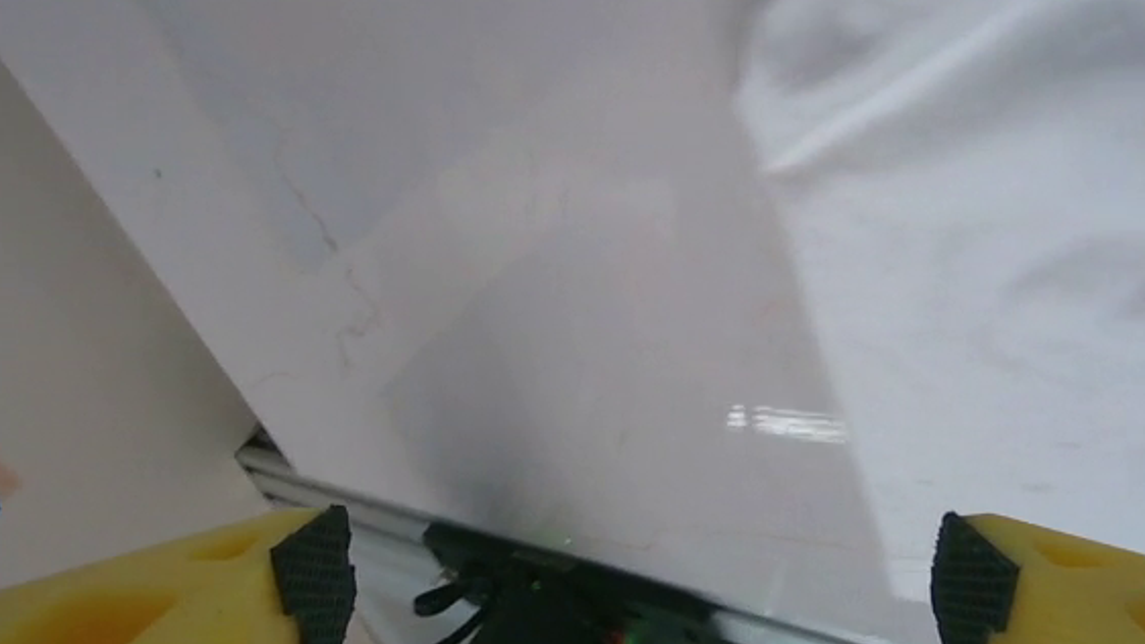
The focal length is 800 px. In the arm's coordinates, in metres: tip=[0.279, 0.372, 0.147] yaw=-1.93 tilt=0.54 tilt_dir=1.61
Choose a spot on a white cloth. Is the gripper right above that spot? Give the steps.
White cloth: at (1046, 80)
Where the gripper would land: (924, 98)
Gap right in the image ≈ 0.024 m
Gap up in the image ≈ 0.010 m
Image right, in the arm's axes = (cos(yaw), sin(yaw)) = (cos(-1.93), sin(-1.93)) = (-0.352, -0.936)
Image up, in the arm's axes = (-sin(yaw), cos(yaw)) = (0.936, -0.352)
Move = gap right · image right + gap up · image up = 0.024 · (-0.352, -0.936) + 0.010 · (0.936, -0.352) = (0.001, -0.026) m
Goal = tip + move = (0.279, 0.372) + (0.001, -0.026) = (0.280, 0.346) m
Distance to move = √(0.001² + (-0.026)²) = 0.026 m
Lined up (within 0.02 m)? 0.026 ≥ 0.02, so no
